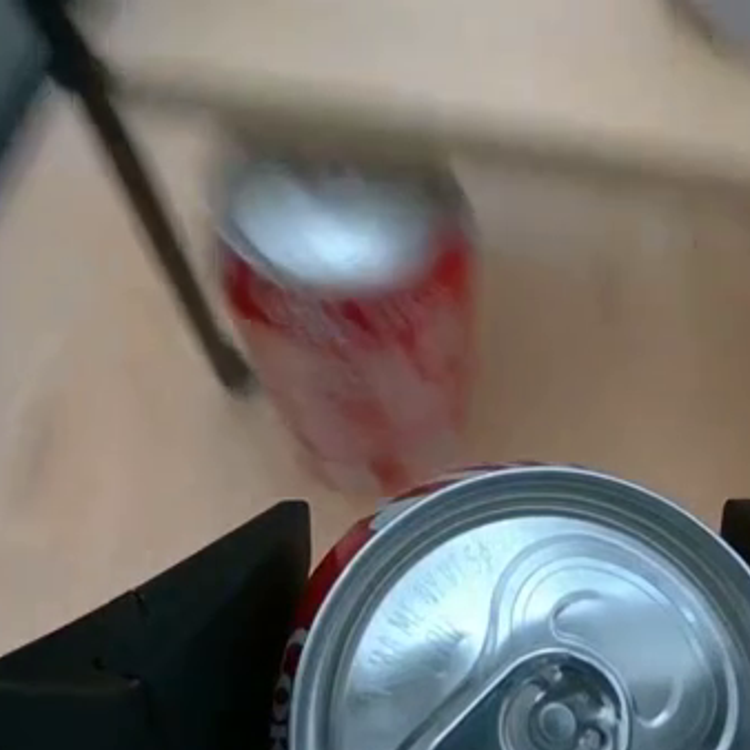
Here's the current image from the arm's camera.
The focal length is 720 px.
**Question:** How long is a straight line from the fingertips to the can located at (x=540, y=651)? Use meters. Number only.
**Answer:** 0.037

